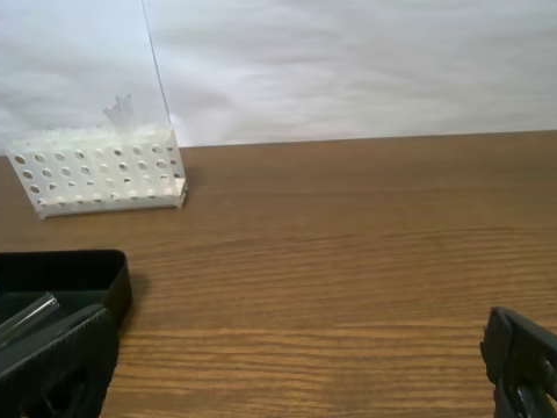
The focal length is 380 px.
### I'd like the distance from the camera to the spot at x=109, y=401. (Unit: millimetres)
I'd estimate 269 mm.

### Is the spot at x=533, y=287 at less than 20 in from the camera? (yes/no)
Yes

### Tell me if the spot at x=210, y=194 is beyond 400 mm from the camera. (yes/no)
Yes

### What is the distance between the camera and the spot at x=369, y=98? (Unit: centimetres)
That's 58.6 cm.

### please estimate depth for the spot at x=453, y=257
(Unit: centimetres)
36.4 cm from the camera.

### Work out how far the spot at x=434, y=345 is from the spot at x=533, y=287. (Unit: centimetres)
Best guess: 11.8 cm.

